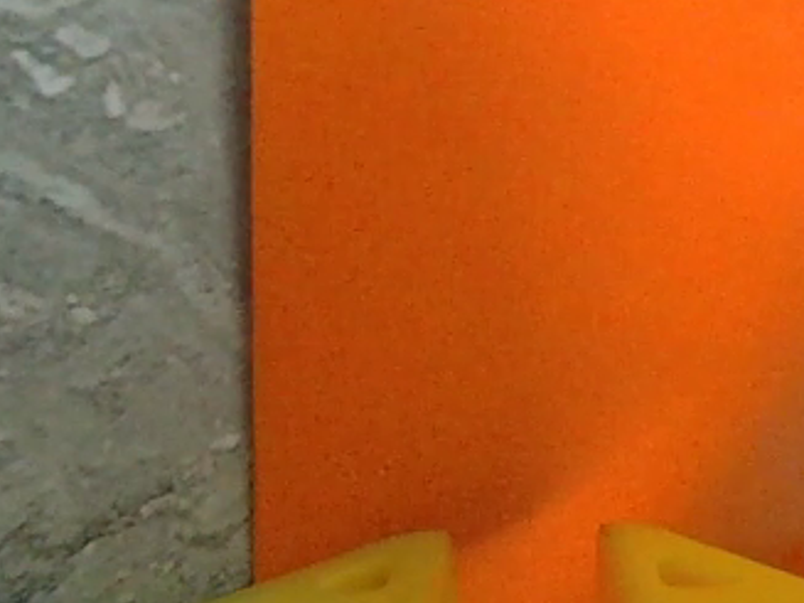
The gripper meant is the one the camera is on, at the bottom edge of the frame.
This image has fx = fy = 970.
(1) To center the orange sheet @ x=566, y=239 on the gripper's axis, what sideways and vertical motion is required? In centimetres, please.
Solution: 0.4 cm to the right, then 3.1 cm up
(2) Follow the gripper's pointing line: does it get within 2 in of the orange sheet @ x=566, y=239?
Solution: Yes
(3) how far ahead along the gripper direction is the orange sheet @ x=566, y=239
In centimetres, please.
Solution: ~1.2 cm
